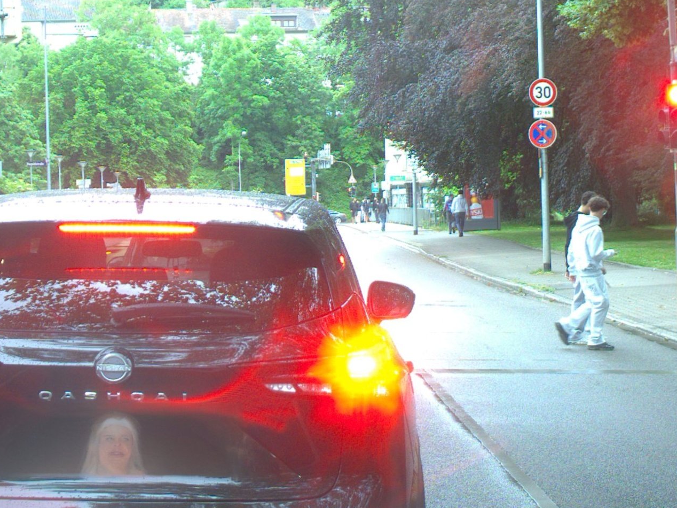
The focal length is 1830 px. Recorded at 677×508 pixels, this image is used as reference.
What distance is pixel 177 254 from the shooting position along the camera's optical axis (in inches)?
206

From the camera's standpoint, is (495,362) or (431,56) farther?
(431,56)

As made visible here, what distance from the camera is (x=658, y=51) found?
1685 inches

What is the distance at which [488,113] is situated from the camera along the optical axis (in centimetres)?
5869

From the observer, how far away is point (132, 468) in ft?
16.8

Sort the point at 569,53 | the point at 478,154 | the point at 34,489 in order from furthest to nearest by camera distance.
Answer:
the point at 478,154
the point at 569,53
the point at 34,489

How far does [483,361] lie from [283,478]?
13858mm

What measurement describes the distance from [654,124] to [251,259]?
4808 centimetres

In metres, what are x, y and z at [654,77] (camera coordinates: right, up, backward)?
(9.02, 5.01, -52.60)

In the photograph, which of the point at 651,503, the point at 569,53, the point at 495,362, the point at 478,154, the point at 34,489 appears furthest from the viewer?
the point at 478,154

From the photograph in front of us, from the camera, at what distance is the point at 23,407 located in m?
5.13

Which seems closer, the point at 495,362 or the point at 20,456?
the point at 20,456

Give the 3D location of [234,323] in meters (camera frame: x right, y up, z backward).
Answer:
(-0.30, -0.20, -5.29)

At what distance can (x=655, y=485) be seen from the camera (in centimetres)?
1054

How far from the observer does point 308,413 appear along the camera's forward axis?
510 cm

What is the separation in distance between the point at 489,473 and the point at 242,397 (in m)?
6.00

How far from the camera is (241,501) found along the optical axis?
510 centimetres

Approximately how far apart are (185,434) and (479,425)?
8.36 metres

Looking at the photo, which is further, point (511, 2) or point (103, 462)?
point (511, 2)

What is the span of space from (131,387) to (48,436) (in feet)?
0.91

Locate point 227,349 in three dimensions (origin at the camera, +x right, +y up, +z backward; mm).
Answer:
(-309, -262, -5076)

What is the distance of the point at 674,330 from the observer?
23023mm

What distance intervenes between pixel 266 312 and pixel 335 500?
1.86ft
